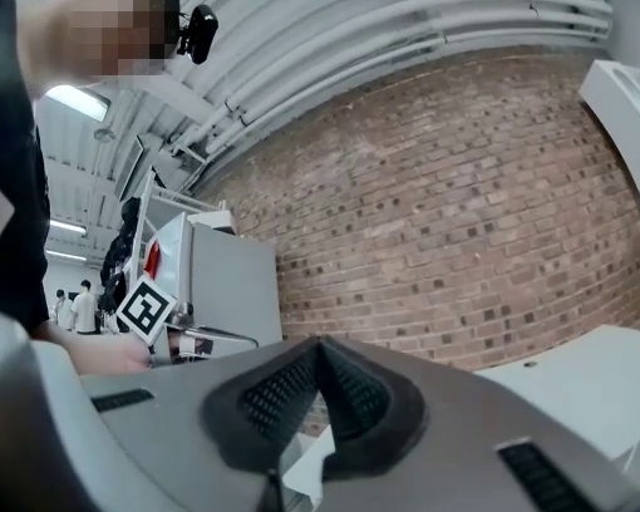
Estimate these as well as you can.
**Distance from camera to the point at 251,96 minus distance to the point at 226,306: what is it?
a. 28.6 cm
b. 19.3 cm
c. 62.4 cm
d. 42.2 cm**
a.

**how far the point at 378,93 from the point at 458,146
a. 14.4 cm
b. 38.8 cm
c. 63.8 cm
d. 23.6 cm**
c.

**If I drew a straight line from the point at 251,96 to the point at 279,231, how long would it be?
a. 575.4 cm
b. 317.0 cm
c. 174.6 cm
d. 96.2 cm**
d.

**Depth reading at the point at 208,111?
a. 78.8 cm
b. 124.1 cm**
b.

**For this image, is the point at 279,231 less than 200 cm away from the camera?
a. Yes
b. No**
a.

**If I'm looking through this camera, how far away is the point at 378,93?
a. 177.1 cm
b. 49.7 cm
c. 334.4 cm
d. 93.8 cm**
d.

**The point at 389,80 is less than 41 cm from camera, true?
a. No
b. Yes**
a.

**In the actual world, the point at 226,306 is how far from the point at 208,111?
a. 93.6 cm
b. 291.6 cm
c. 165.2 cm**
c.

